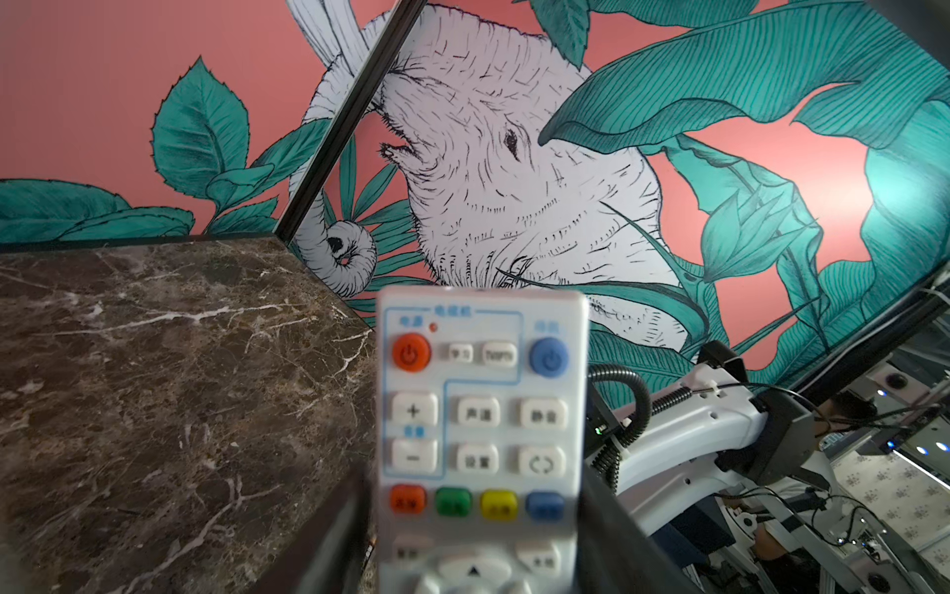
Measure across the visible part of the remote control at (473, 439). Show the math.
Actual size ≈ 4.7 cm
Edges: (377, 439), (582, 441)
Size in the image = √((582 − 377)² + (441 − 439)²) = 205 px
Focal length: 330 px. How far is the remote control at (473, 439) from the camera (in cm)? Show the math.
Depth = focal length × actual size / size in the image = 330 × 4.7 / 205 = 7.6 cm
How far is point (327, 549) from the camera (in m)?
0.064
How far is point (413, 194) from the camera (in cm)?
73.8
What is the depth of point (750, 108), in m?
0.558
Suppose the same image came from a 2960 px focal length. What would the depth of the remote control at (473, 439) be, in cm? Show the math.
Depth = focal length × actual size / size in the image = 2960 × 4.7 / 205 = 67.9 cm
